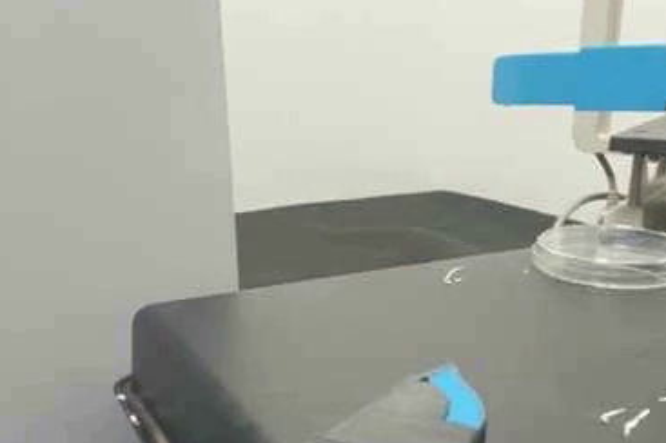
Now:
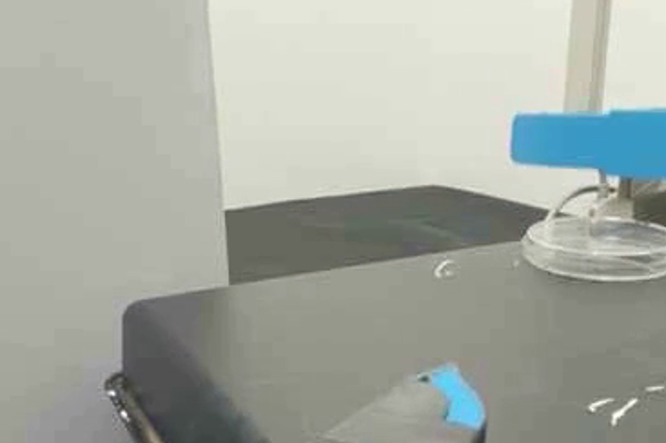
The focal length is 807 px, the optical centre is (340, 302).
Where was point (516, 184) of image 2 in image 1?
[526, 189]
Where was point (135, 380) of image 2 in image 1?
[144, 384]
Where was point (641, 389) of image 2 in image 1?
[653, 399]
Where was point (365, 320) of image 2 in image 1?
[375, 326]
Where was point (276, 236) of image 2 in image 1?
[285, 240]
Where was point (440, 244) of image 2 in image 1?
[450, 250]
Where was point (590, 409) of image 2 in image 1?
[603, 419]
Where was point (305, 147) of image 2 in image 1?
[314, 151]
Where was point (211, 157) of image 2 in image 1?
[222, 162]
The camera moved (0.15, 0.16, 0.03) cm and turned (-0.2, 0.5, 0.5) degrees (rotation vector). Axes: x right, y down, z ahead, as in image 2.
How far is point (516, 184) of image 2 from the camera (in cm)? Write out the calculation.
In image 1: (526, 189)
Lens distortion: small
With the camera's turn undone = (526, 189) rotated by (0.2, -0.5, -0.5) degrees = (518, 185)
Shift in x = 518 - 516 = 2 px, too small to triangulate
Depth: about 126.9 cm
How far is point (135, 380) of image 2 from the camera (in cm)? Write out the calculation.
In image 1: (144, 384)
Lens distortion: small
With the camera's turn undone = (144, 384) rotated by (0.2, -0.5, -0.5) degrees = (137, 383)
Shift in y = 383 - 380 = 3 px, too small to triangulate
Depth: about 40.7 cm
